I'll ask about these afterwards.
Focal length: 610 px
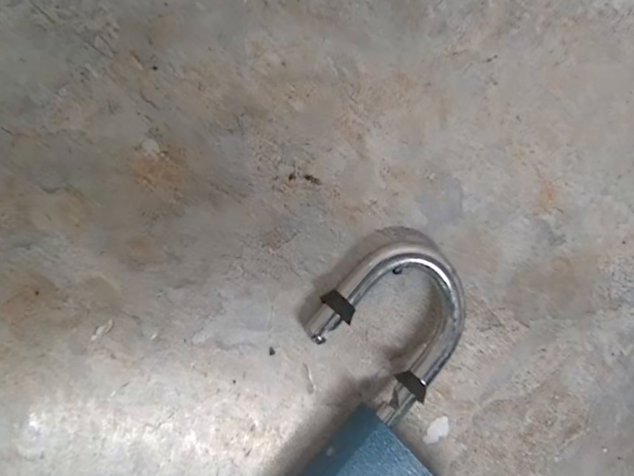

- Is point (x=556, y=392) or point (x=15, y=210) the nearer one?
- Point (x=15, y=210).
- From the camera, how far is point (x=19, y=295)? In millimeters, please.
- 141 mm.
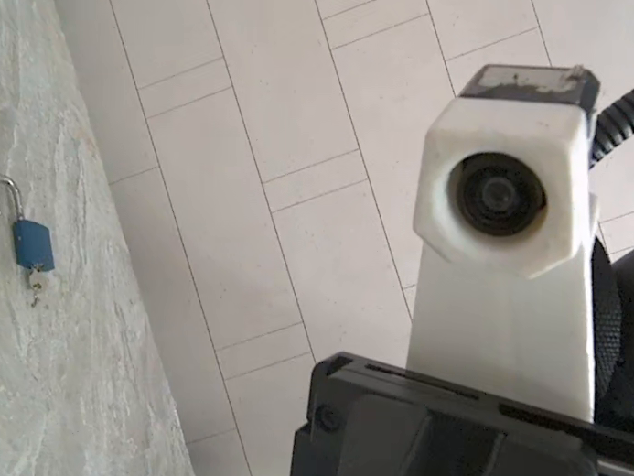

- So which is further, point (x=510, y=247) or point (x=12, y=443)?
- Point (x=12, y=443).
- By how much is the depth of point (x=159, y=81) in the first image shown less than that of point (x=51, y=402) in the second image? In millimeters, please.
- 347 mm.
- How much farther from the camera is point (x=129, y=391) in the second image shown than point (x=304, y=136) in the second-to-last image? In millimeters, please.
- 473 mm.
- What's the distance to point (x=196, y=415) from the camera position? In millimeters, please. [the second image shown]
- 808 mm.
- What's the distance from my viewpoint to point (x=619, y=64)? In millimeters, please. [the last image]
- 747 mm.
